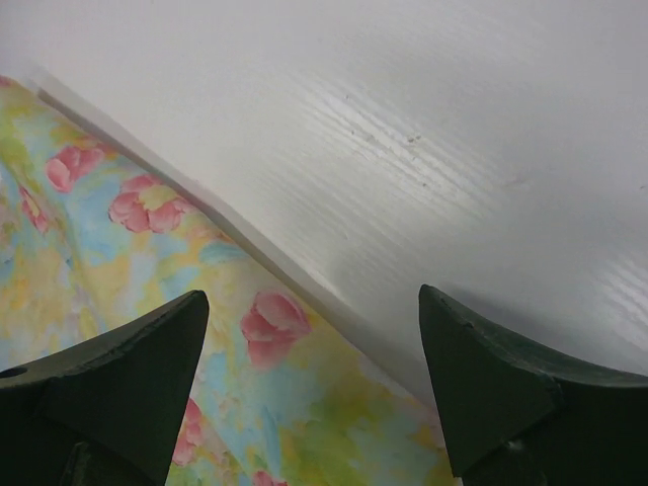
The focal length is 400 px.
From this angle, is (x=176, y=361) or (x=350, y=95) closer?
(x=176, y=361)

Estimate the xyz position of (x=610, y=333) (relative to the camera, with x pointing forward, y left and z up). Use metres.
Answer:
(0.134, -0.096, -0.030)

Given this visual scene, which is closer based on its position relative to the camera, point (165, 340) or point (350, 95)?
point (165, 340)

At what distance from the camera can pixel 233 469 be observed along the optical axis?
202 mm

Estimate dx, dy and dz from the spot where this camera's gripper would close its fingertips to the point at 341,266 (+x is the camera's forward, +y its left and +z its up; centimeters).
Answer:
(3.1, -1.2, 1.0)

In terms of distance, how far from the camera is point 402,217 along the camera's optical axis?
0.545 ft

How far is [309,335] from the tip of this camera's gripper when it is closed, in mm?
29

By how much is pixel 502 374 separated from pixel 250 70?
18.0 cm

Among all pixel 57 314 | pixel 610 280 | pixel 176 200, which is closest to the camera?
pixel 610 280

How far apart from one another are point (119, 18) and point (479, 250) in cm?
25.2

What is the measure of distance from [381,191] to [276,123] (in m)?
0.064

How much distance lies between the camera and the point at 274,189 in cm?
19.5

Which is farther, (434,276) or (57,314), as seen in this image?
(57,314)

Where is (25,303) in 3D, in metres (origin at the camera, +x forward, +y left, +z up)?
(0.311, 0.236, -0.045)

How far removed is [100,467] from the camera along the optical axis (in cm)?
8.1

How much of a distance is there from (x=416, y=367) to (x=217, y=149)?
146 millimetres

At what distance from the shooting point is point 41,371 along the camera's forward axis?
76mm

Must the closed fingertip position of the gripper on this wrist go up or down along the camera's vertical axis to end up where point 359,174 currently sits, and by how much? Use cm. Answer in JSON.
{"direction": "up", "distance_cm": 5.0}

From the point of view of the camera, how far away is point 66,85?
0.900 feet

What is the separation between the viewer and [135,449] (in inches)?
3.73

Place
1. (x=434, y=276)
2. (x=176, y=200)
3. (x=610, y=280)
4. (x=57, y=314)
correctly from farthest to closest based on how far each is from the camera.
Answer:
(x=57, y=314) → (x=176, y=200) → (x=434, y=276) → (x=610, y=280)

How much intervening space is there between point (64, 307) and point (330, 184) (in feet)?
0.749

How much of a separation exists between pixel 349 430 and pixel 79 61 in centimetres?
28.6

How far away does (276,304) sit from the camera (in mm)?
179

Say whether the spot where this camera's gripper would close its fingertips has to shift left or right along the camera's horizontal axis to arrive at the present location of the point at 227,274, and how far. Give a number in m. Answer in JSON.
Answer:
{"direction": "left", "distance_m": 0.041}

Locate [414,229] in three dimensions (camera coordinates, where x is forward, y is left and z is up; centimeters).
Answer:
(16.4, -3.6, 0.7)

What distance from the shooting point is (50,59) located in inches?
11.14
